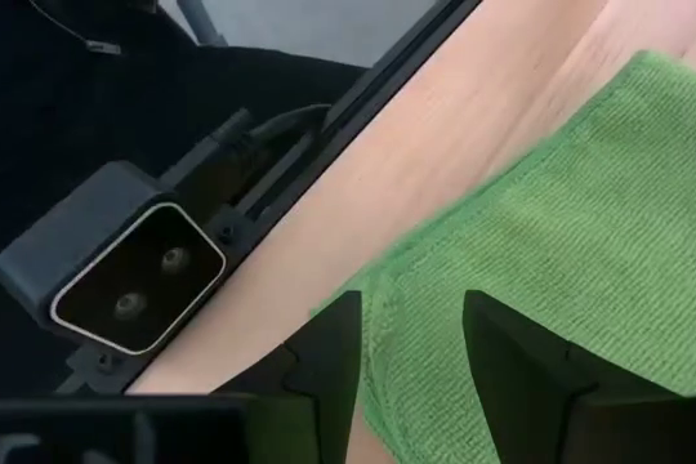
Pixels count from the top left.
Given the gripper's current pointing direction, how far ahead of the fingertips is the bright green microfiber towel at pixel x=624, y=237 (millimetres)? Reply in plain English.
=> Depth-wise, along the approach, the bright green microfiber towel at pixel x=624, y=237 lies in front of the fingers by 51 millimeters.
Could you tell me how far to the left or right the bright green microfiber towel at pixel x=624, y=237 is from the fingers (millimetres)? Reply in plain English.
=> The left/right displacement of the bright green microfiber towel at pixel x=624, y=237 relative to the tool tip is 82 millimeters to the right.
